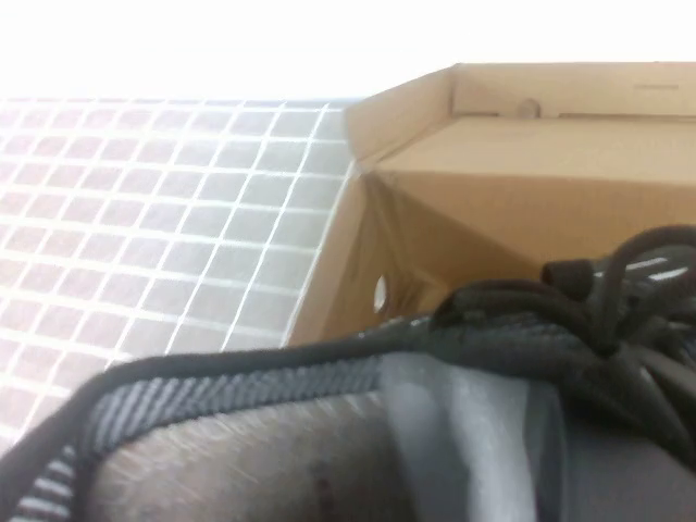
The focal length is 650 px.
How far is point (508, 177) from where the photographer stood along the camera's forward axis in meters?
0.397

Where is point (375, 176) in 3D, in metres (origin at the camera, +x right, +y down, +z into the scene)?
(0.024, -0.059, 0.420)

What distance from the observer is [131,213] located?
0.682m

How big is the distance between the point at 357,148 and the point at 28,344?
40.3 centimetres

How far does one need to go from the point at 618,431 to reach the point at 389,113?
1.266ft

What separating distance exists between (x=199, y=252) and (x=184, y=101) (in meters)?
0.230

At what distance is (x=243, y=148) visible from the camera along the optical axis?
68.6 centimetres

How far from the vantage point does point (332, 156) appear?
640mm

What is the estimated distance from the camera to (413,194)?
0.428 meters

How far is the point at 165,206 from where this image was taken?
67.2 cm

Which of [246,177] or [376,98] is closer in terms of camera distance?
[376,98]

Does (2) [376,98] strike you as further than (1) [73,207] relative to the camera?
No

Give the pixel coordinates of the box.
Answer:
(512, 197)

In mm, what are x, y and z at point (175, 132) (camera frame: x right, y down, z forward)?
(-183, -153, 735)

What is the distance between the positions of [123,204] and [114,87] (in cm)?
20.1

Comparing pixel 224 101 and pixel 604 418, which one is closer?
pixel 604 418

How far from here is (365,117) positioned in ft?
1.381

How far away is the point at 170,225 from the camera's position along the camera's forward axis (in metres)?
0.655
